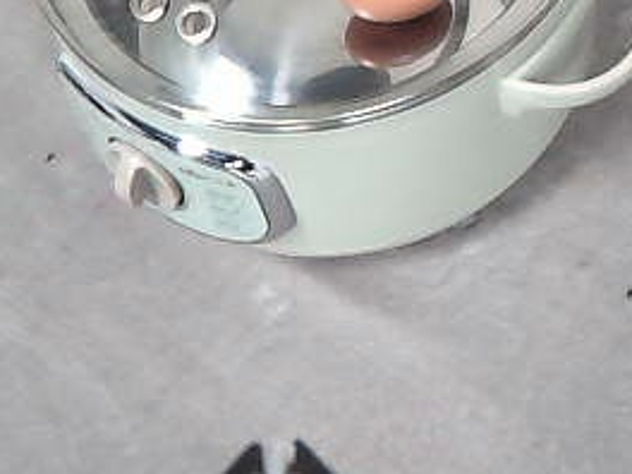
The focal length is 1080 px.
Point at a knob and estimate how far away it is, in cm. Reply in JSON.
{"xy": [144, 183], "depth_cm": 45.2}
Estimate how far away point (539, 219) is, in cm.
51.4
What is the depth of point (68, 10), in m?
0.446
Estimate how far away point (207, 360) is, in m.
0.512
